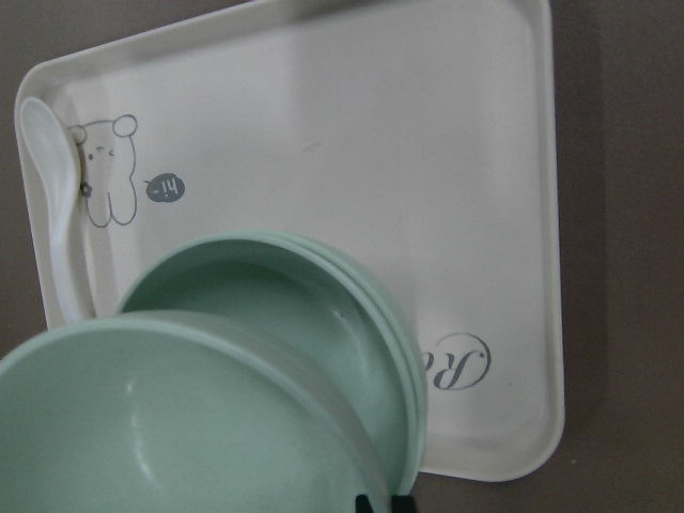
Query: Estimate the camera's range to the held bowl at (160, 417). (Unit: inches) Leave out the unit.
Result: 7.1
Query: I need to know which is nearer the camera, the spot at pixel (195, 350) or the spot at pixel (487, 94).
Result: spot at pixel (195, 350)
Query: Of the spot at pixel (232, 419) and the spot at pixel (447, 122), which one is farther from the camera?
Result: spot at pixel (447, 122)
